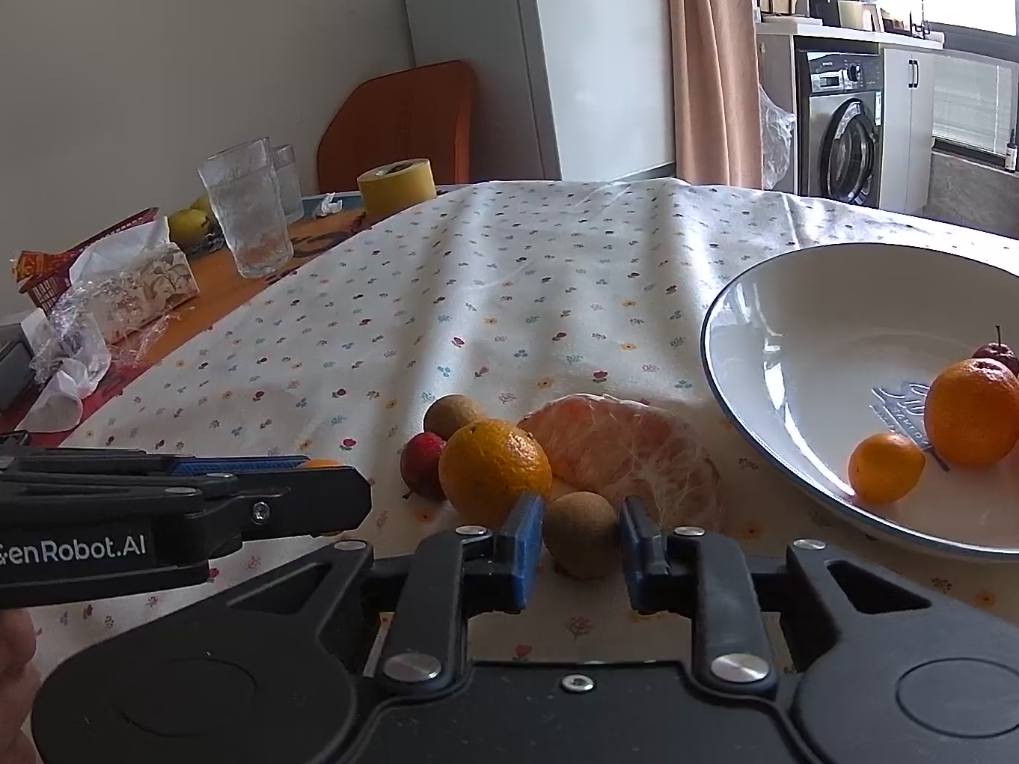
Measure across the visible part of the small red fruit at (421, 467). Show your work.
True size ≈ 2.4 cm
Edges: (421, 496), (423, 433)
Size in the image = √((423 - 421)² + (496 - 433)²) = 63 px
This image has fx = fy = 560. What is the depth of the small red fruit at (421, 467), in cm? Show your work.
Distance = focal length · true size / size in the image = 560 · 2.4 / 63 = 21.3 cm
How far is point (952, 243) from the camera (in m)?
0.358
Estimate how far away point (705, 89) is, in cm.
110.2
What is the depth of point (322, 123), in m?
1.168
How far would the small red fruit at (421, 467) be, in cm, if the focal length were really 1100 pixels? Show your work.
Distance = focal length · true size / size in the image = 1100 · 2.4 / 63 = 41.9 cm
